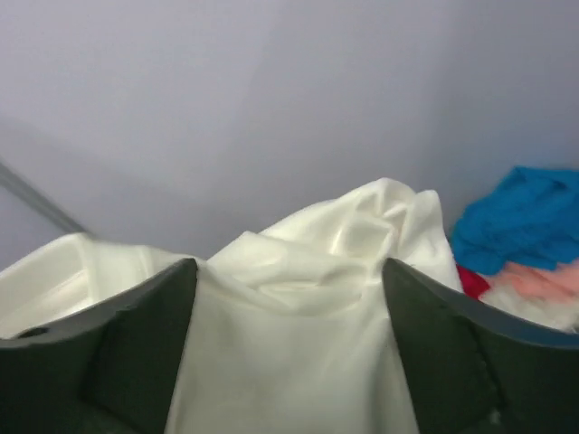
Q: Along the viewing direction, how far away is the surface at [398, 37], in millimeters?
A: 511 mm
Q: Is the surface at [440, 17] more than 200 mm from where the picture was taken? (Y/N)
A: Y
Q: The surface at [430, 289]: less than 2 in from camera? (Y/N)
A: N
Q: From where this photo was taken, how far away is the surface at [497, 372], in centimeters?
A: 6.8 cm
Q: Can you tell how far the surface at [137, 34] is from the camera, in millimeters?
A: 554 mm
